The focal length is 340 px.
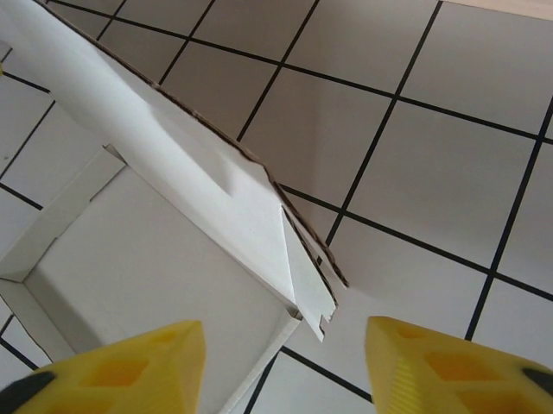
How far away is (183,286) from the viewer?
24.7cm

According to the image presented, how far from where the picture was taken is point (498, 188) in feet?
0.73

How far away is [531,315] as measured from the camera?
198mm

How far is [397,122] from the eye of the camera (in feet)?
0.83

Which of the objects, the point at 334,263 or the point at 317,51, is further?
the point at 317,51

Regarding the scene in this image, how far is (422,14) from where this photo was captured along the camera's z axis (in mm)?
277

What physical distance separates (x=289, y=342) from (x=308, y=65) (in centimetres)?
21.8

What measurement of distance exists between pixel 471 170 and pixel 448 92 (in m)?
0.06

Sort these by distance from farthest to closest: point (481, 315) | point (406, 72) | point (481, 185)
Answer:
point (406, 72)
point (481, 185)
point (481, 315)

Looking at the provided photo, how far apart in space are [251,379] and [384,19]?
296 millimetres

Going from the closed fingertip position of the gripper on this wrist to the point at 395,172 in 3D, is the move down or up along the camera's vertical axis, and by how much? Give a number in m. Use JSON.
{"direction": "up", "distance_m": 0.061}

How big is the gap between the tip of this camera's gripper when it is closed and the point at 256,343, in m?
0.14

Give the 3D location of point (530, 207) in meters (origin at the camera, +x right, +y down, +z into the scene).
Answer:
(0.163, -0.002, 0.216)

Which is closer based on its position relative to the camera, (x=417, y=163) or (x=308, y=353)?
(x=308, y=353)

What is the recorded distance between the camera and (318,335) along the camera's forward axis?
0.21 meters

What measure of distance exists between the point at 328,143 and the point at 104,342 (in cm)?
22.0

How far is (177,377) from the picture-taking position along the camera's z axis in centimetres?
7.3

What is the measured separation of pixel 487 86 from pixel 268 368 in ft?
0.82

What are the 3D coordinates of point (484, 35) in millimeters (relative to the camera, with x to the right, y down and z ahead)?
(160, -135, 260)

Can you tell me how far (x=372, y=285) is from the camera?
22.1 cm

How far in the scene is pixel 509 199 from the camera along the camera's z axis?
22.1cm

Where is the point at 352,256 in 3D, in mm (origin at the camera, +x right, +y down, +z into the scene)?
(51, 31, 230)

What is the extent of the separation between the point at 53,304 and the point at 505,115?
0.36 m

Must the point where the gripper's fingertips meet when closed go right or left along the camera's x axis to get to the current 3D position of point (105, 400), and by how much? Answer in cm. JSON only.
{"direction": "left", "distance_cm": 3.1}

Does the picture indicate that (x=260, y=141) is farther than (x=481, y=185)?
Yes

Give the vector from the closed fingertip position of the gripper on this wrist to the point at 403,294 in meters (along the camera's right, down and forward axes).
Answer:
(0.079, 0.019, 0.123)

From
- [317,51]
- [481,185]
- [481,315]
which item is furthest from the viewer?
[317,51]
